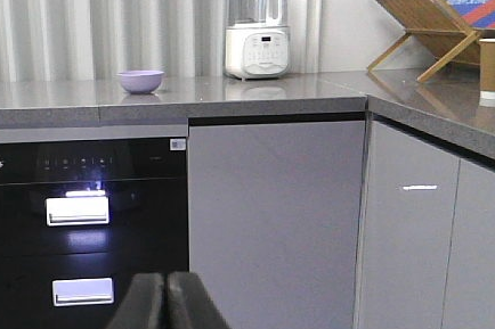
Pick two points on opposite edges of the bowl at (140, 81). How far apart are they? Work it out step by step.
Real span ~ 11.0 cm
Endpoints: (121, 83), (161, 80)
Apparent span = sqrt((161 - 121)**2 + (83 - 80)**2) = 40 px
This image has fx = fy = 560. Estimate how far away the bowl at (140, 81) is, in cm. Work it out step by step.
Distance from the camera = focal length * real span / apparent span = 560 * 11.0 / 40 = 154.0 cm
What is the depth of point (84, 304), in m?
1.56
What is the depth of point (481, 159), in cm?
99.3
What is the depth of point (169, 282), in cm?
11.1
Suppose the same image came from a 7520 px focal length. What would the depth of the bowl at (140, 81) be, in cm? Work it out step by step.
Distance from the camera = focal length * real span / apparent span = 7520 * 11.0 / 40 = 2068.0 cm
